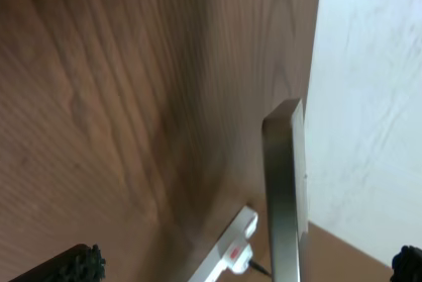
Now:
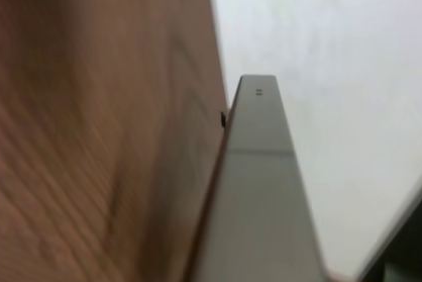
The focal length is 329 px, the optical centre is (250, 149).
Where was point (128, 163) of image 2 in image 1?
[198, 46]
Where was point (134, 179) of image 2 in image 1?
[201, 72]
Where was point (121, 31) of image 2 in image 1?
out of view
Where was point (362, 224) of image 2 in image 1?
out of view
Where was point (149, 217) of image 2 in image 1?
[208, 133]
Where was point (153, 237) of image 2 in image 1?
[208, 160]
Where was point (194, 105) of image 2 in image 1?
[283, 8]
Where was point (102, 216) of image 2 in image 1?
[156, 105]
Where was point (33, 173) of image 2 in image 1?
out of view
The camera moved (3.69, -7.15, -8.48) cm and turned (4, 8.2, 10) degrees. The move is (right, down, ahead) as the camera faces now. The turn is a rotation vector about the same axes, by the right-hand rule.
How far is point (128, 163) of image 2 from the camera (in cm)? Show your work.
Same point in image 1: (198, 46)
Lens distortion: small
With the camera's turn undone = (198, 46) rotated by (-4, -8.2, -10) degrees = (134, 82)
Shift in y = 82 - 163 = -81 px
Pixels from centre = 82 - 149 = -67 px
Depth = (focal length * move down - pixels from centre * move ahead) / shift = (329 * (-7.15) - (-67) * (-8.48)) / (-81) = (-2352.35 - 568.16) / (-81) = -2920.51 / (-81) = 36.1 cm
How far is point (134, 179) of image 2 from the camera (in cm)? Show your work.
Same point in image 1: (201, 72)
Lens distortion: small
With the camera's turn undone = (201, 72) rotated by (-4, -8.2, -10) degrees = (142, 108)
Shift in y = 108 - 179 = -71 px
Pixels from centre = 108 - 149 = -41 px
Depth = (focal length * move down - pixels from centre * move ahead) / shift = (329 * (-7.15) - (-41) * (-8.48)) / (-71) = (-2352.35 - 347.68) / (-71) = -2700.03 / (-71) = 38.0 cm
